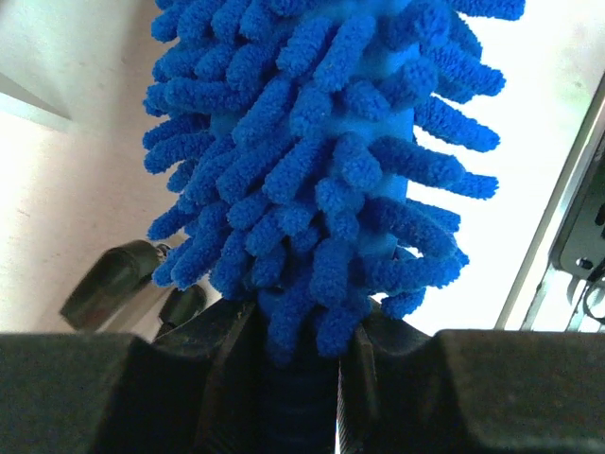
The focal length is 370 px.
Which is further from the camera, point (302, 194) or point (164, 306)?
point (164, 306)

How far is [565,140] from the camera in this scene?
0.848ft

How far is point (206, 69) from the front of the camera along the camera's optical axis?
9.0cm

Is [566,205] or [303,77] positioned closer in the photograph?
[303,77]

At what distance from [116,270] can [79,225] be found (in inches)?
3.50

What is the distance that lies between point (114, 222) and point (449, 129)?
25.6 cm

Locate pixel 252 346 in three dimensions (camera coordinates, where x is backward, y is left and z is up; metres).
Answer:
(-0.091, 0.012, -0.029)

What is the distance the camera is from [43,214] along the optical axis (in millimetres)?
278

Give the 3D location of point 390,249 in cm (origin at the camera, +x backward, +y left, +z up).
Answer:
(-9.5, -2.2, -0.6)

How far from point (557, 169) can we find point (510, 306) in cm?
10.2

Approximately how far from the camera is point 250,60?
0.281ft

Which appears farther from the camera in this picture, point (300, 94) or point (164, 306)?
point (164, 306)

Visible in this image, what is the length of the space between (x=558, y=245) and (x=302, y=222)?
0.818 feet

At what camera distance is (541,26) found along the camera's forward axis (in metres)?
0.26

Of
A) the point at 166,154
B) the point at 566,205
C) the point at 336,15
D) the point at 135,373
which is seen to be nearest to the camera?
the point at 135,373

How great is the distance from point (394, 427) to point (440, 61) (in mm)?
80

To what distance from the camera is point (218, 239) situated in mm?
96

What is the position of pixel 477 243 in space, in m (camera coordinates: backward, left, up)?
(-0.263, -0.124, -0.012)

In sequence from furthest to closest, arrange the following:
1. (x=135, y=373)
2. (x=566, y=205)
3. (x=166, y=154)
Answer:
(x=566, y=205), (x=166, y=154), (x=135, y=373)

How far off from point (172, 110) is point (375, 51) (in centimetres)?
5.7

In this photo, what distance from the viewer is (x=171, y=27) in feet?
0.33

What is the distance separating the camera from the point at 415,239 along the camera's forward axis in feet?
0.27

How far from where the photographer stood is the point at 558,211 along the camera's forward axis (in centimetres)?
26.0
